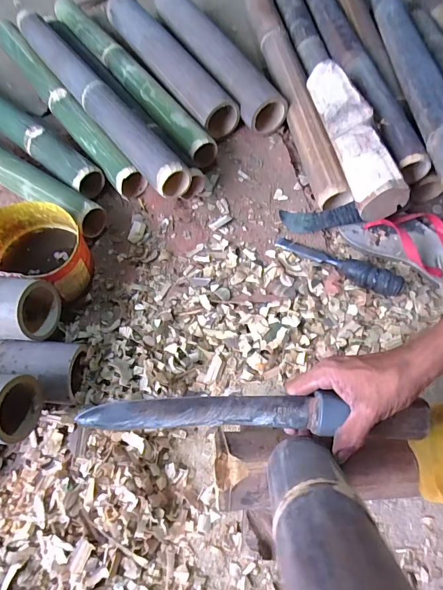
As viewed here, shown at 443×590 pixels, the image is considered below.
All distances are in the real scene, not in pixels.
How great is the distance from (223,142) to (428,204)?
1.235 feet

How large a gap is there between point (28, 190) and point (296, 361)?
516 millimetres

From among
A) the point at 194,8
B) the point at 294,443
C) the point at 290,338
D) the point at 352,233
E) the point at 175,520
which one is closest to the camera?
the point at 294,443

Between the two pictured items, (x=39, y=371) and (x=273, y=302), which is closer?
(x=39, y=371)

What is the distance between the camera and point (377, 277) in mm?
545

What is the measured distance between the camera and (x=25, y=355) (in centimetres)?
47.4

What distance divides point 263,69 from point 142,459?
77.8 centimetres

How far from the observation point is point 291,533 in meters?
0.224

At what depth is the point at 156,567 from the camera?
1.421ft

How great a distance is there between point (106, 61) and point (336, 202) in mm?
592

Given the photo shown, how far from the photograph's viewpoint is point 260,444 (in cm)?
40.3

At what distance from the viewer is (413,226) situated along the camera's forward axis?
0.593 meters

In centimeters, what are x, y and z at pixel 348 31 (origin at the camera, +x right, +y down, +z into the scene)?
(24.9, -51.6, 72.8)

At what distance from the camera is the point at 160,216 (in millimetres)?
641

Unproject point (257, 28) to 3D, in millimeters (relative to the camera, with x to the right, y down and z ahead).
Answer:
(81, -602, 837)

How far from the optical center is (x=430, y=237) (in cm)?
58.4

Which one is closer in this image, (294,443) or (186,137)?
(294,443)

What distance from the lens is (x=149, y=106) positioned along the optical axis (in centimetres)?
70.8

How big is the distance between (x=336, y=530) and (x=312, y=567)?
27 millimetres

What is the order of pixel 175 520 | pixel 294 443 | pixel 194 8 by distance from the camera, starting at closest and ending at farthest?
pixel 294 443 < pixel 175 520 < pixel 194 8

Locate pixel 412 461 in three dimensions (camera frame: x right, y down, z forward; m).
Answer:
(0.194, 0.170, 0.383)

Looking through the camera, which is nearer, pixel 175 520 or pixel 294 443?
pixel 294 443

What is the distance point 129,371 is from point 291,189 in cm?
40.8
